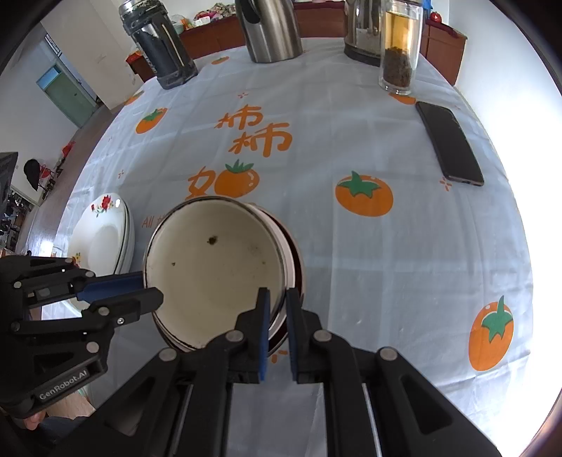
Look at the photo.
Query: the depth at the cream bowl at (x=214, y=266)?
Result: Roughly 178 mm from the viewpoint.
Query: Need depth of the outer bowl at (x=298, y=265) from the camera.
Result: It's 139 mm away.
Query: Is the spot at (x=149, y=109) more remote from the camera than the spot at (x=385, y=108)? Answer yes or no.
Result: yes
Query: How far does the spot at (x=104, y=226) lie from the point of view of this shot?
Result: It's roughly 262 mm from the lens.
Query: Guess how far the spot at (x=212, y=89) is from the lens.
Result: Around 367 mm.
